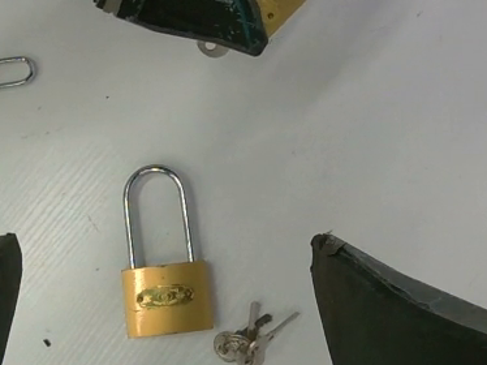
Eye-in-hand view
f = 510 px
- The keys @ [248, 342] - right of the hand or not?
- Yes
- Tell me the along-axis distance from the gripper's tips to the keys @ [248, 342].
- 1.9 inches
